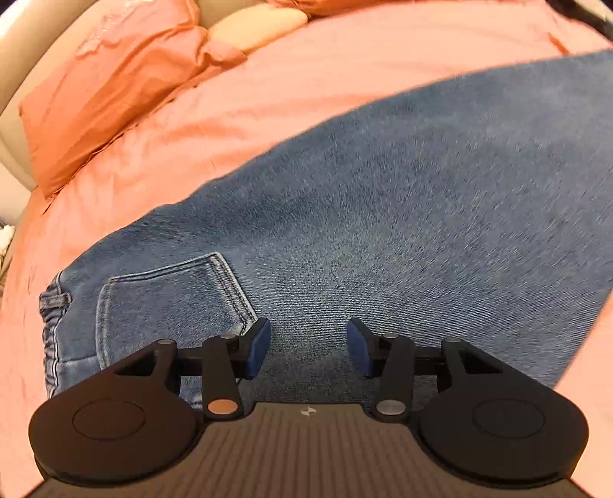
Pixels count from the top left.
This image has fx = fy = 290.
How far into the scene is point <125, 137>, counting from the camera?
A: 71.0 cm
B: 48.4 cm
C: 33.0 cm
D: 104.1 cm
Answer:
B
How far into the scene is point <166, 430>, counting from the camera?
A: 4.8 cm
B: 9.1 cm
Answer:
A
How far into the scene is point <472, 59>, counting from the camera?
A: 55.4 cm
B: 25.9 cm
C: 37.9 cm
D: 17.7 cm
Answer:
B
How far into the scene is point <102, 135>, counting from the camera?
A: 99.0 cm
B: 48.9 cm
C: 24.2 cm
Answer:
B
